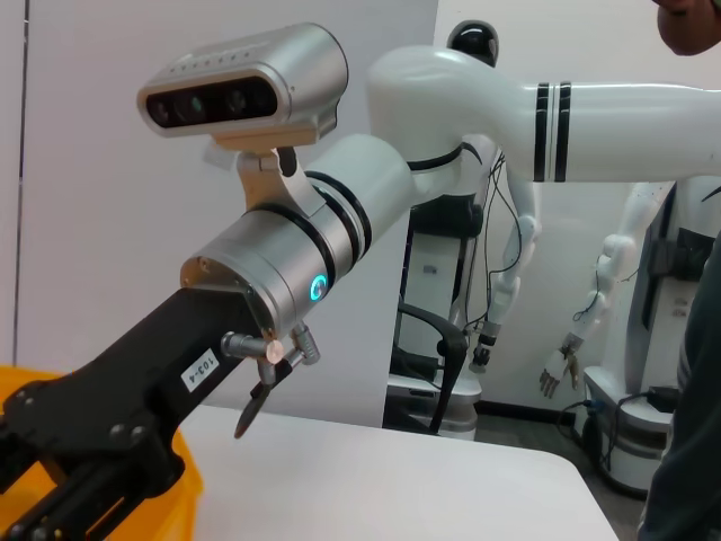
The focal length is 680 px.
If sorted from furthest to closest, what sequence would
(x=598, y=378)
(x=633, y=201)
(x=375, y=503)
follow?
(x=598, y=378) → (x=633, y=201) → (x=375, y=503)

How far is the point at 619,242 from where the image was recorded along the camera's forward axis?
232.2cm

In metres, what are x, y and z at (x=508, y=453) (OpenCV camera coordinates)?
(0.157, 0.183, 0.700)

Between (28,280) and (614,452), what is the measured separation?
2166 mm

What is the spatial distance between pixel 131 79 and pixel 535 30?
2.114 meters

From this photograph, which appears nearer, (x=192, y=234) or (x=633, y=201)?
(x=192, y=234)

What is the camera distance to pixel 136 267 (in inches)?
28.03

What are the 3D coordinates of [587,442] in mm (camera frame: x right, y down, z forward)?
(884, 638, 2614)

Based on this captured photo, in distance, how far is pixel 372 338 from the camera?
0.729 m

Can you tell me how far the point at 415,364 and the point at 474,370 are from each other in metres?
0.211

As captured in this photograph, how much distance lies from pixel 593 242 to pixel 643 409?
2.185ft

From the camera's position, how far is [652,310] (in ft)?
7.949

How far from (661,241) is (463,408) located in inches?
35.04

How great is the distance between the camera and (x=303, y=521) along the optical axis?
0.532 m

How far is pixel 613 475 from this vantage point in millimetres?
2389

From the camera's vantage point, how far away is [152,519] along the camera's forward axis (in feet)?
1.430

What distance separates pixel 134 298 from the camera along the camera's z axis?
0.718m

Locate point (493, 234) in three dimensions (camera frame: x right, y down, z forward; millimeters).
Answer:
(537, -148, 2625)

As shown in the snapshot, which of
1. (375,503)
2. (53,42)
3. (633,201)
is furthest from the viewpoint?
(633,201)

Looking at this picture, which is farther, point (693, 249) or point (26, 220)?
point (693, 249)

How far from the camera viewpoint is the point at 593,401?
8.540 feet

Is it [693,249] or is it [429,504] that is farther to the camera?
[693,249]

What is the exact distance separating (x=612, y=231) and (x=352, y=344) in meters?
2.204
